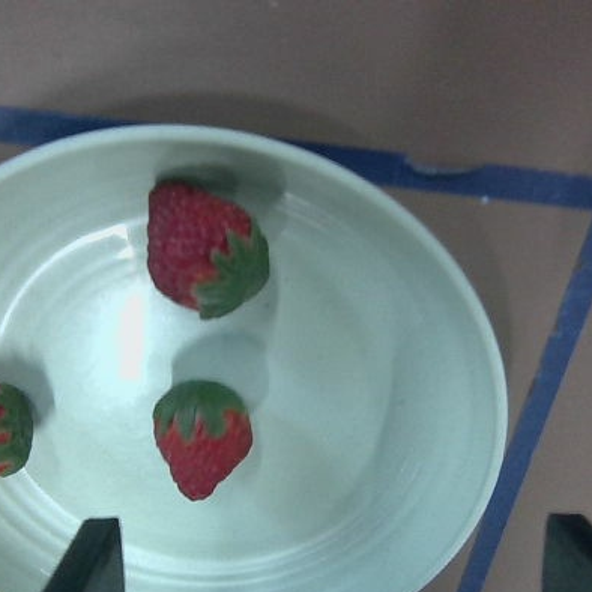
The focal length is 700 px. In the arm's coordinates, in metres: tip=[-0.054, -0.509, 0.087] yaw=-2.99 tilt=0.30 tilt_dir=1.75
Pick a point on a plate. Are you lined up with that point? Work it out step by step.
Plate: at (364, 364)
Spot straight below the gripper: (318, 366)
Error right in the picture ≈ 0.014 m
Error up in the picture ≈ 0.001 m
Picture right, in the arm's axes = (cos(yaw), sin(yaw)) = (cos(-2.99), sin(-2.99)) = (-0.989, -0.151)
Picture up, in the arm's axes = (-sin(yaw), cos(yaw)) = (0.151, -0.989)
Move = error right × picture right + error up × picture up = 0.014 × (-0.989, -0.151) + 0.001 × (0.151, -0.989) = (-0.014, -0.003) m
Target = tip + move = (-0.054, -0.509) + (-0.014, -0.003) = (-0.068, -0.512) m
Length of the move = √((-0.014)² + (-0.003)²) = 0.014 m
Lined up (within 0.02 m)? 0.014 < 0.02, so yes
